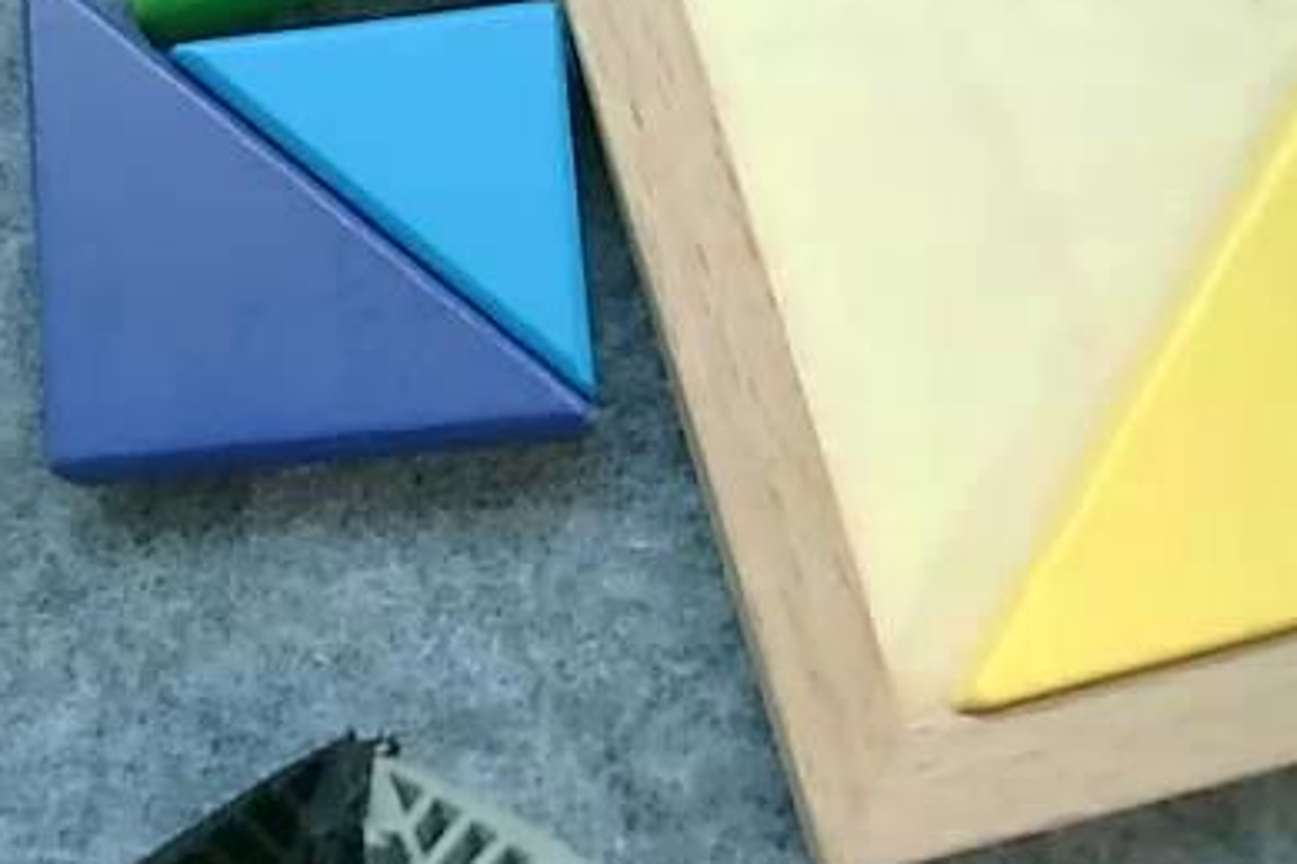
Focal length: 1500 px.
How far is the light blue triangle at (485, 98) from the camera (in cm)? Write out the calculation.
True size ~ 2.3 cm
Opposite edges: (379, 227), (555, 14)
Size in the image = sqrt((555 - 379)**2 + (227 - 14)**2) = 276 px
Distance from the camera = focal length * true size / size in the image = 1500 * 2.3 / 276 = 12.5 cm
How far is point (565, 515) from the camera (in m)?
0.13
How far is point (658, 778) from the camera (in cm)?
13.0
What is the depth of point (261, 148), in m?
0.13
